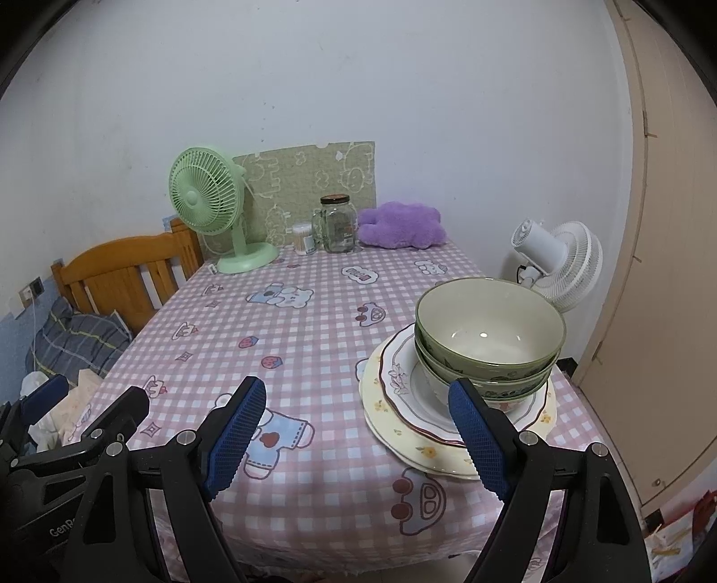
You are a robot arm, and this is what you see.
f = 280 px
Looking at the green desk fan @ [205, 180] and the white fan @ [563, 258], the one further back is the white fan.
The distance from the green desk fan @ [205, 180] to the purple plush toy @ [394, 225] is 46 centimetres.
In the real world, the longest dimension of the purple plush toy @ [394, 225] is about 21 centimetres.
